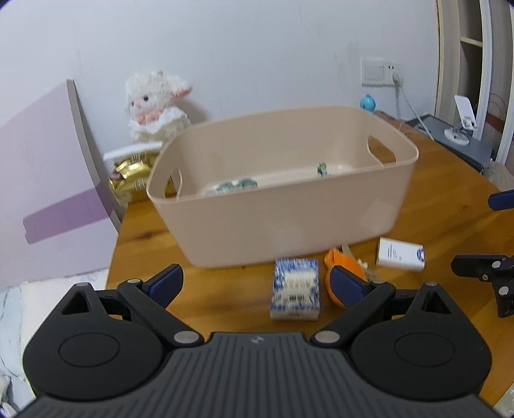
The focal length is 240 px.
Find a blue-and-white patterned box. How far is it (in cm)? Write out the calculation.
Pixel: (295, 298)
Edges: (272, 288), (319, 289)
Size in pixels = √((319 - 272)² + (289 - 288)²) = 47 px
Real size ≈ 4.7 cm
Distance = focal length × real size / size in pixels = 240 × 4.7 / 47 = 24.0 cm
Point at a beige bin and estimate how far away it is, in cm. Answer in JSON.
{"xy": [298, 212], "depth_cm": 22.1}
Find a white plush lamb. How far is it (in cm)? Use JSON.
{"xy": [156, 119], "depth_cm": 45.0}
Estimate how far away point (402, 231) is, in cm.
28.8
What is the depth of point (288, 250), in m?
0.26
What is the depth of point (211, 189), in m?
0.41
